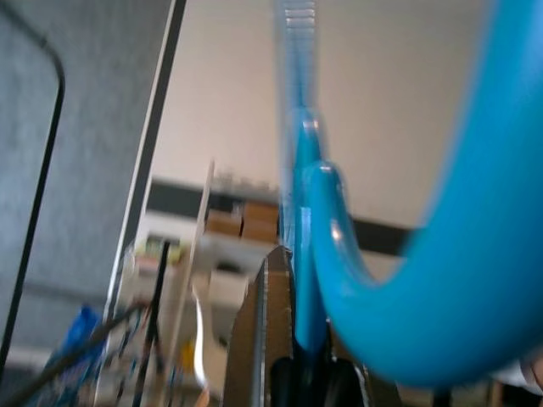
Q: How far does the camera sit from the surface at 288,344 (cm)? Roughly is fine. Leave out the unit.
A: 7
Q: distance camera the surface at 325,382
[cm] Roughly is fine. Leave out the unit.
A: 7
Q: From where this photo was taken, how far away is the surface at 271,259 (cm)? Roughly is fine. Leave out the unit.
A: 9
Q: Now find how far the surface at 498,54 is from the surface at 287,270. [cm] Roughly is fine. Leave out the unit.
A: 6
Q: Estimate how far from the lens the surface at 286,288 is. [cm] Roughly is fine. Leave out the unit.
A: 8
